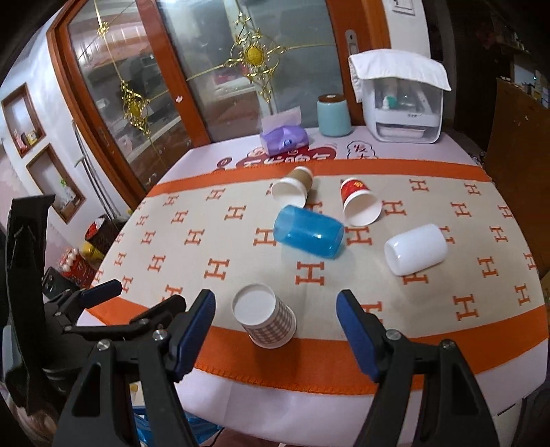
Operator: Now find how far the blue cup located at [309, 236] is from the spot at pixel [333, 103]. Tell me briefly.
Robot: It comes to 47.7 cm.
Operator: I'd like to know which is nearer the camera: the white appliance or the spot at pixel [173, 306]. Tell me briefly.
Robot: The nearer one is the spot at pixel [173, 306].
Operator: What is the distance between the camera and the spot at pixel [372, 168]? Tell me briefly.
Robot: Looks like 47.6 cm.
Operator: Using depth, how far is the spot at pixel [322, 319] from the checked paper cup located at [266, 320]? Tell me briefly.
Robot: They're about 10.4 cm apart.
